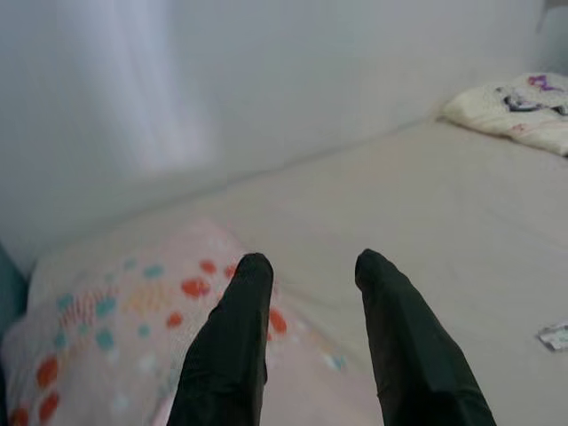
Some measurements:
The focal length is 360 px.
Query: Is the surface at column 532, row 324 more in the foreground than the surface at column 77, row 326?
Result: No.
Query: Judging from the image, how far is the surface at column 255, row 316 from the surface at column 331, row 321 (centimeters)? No need to be exact. Just the number.
Result: 54
Query: Could you estimate how much farther the surface at column 485, row 97 is from the camera than the surface at column 331, row 321 (centimeters)? No need to be exact. Just the number.
Result: 63
Query: camera to the surface at column 255, row 316 distance pls
In centimeters, please. No need to be exact. Just the number.
Result: 8
Query: Please tell me the depth of the surface at column 140, row 390 as seen from the camera. In centimeters, please. No need to be exact. Just the number.
Result: 36
